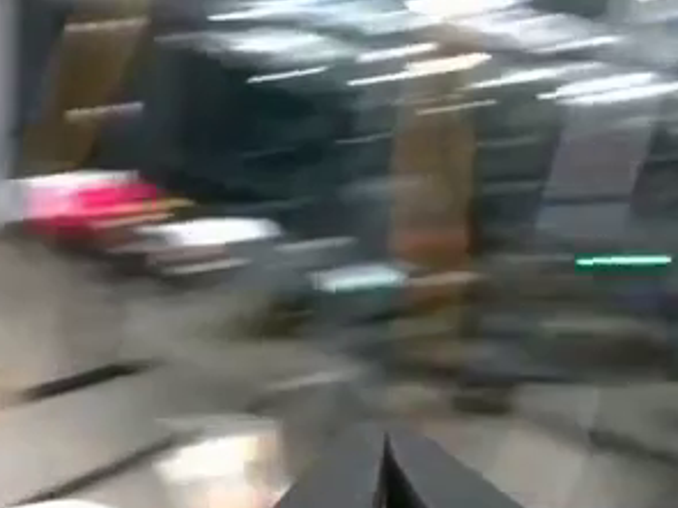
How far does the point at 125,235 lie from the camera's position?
2807mm

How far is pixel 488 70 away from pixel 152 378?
2.13m

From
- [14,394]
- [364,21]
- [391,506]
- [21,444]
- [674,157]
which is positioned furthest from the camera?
[364,21]

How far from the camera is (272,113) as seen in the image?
4003 millimetres

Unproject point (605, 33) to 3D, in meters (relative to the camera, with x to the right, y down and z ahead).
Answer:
(1.166, -0.960, 3.416)

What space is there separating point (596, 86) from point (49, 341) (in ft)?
9.21

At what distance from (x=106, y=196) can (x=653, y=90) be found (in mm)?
2339

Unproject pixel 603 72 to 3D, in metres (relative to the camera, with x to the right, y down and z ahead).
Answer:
(1.160, -0.791, 3.414)

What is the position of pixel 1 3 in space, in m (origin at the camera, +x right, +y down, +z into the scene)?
(-1.685, -1.240, 3.737)

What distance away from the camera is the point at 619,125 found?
3379mm

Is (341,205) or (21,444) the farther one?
(341,205)

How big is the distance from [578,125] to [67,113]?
2553 mm

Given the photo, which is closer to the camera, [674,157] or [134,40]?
[674,157]

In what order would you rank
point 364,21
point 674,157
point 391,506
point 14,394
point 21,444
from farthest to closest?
point 364,21
point 674,157
point 14,394
point 21,444
point 391,506

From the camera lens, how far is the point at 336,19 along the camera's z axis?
3891 mm

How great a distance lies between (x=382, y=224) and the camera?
382.7 centimetres

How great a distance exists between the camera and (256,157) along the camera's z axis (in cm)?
405.7

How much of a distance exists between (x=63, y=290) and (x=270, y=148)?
1.43m

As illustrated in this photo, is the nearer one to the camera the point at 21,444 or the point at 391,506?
the point at 391,506

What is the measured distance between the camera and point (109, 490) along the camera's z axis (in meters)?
2.39

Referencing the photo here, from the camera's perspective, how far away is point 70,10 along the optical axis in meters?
3.93

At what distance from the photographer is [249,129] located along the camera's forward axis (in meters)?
4.07

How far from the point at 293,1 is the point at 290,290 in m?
2.04
